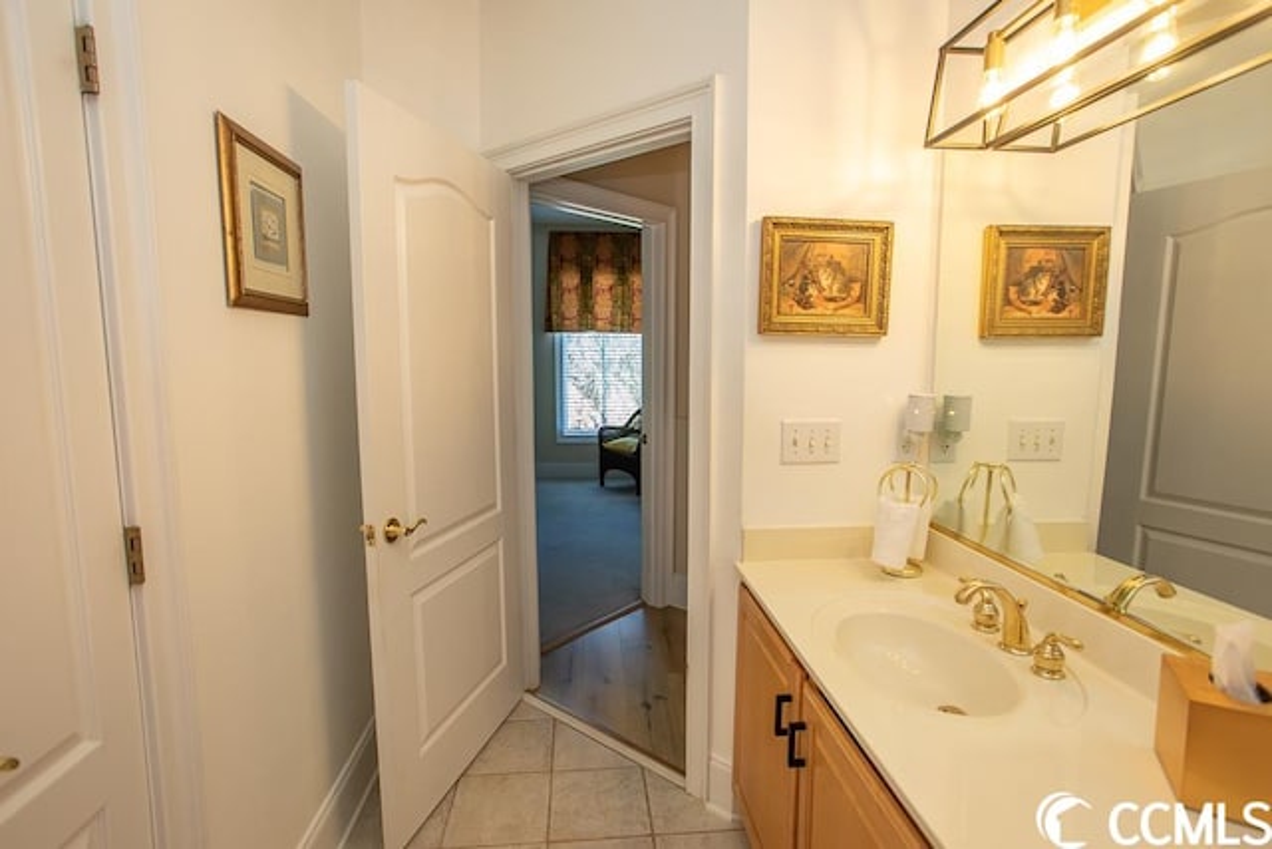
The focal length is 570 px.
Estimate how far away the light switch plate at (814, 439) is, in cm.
156.3
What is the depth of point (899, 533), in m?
1.40
